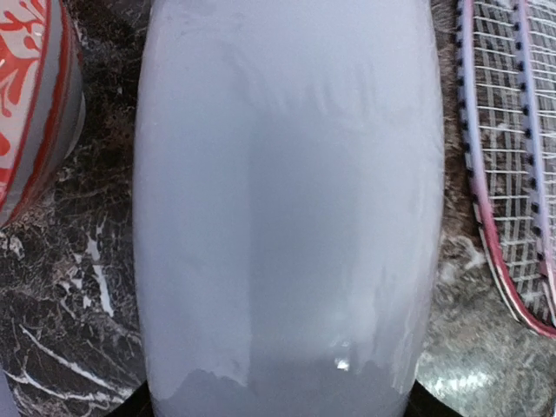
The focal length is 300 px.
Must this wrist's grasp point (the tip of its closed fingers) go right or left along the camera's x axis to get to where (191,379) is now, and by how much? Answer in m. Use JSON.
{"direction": "left", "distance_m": 0.019}

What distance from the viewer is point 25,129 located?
0.06m

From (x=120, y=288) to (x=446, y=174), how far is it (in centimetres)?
15.1

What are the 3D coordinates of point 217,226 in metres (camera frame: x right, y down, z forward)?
(-0.009, 0.003, 0.051)

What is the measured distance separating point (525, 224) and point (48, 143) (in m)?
0.19

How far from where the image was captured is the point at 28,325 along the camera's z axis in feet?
0.45

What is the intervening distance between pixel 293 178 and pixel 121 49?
0.409 ft

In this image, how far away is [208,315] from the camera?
0.05 metres

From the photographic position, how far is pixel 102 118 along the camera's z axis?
0.395ft

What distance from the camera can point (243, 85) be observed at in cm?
5.0

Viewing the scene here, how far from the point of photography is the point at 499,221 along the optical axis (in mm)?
102

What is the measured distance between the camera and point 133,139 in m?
0.12

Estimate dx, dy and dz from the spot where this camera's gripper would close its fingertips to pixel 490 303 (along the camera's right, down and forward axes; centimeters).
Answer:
(9.7, -1.2, 1.3)

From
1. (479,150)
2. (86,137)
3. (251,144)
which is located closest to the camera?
(251,144)

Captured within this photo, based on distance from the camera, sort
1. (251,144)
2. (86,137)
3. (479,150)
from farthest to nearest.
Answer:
1. (86,137)
2. (479,150)
3. (251,144)

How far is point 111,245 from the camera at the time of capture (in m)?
0.12

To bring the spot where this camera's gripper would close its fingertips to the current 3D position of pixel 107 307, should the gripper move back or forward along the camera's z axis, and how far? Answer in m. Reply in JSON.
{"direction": "forward", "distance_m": 0.034}

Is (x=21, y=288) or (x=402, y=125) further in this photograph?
(x=21, y=288)

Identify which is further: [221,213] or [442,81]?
[442,81]

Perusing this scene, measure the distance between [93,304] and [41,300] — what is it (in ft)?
0.15

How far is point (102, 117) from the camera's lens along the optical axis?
0.12 meters

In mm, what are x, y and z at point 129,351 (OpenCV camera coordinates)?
(-70, 71, 126)

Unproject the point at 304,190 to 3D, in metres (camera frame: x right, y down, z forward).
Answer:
(0.006, -0.003, 0.051)

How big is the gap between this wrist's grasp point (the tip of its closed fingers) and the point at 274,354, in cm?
4.9

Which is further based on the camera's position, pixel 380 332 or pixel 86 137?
pixel 86 137

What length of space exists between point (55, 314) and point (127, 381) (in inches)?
3.77

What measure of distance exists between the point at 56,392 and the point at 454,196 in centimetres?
25.5
